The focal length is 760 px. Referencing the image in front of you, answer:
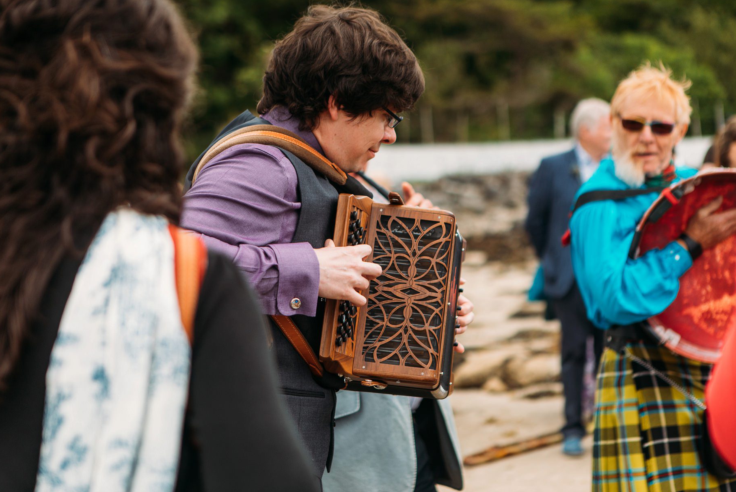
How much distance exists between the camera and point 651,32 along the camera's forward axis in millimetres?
46676

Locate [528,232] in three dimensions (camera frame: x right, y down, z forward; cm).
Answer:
(122, -10, 577)

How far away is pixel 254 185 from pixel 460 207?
16.8 meters

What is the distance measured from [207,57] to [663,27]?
27.2 meters

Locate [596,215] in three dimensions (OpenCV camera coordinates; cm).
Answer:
(93, -12, 310)

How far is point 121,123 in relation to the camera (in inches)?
44.5

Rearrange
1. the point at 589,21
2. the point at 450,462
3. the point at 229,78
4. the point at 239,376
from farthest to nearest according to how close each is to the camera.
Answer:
the point at 589,21
the point at 229,78
the point at 450,462
the point at 239,376

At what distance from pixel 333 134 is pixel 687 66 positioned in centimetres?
3720

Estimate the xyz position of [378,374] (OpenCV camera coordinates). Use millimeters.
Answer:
(31, 380, 2247)

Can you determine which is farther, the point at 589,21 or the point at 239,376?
the point at 589,21

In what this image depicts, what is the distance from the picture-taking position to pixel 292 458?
1.14 meters

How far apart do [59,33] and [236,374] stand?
57cm

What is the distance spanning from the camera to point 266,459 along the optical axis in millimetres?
1110

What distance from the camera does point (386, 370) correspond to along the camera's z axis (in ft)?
7.38

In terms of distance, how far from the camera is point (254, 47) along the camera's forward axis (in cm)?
2935

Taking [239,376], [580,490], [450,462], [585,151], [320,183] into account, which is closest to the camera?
[239,376]

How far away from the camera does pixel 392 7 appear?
34650mm

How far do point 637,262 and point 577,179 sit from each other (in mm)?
2592

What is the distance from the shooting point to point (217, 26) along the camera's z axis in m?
29.2

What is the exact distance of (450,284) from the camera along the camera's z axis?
2.37 m

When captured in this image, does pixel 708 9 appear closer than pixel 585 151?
No

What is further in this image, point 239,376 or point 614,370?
point 614,370

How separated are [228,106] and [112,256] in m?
28.1
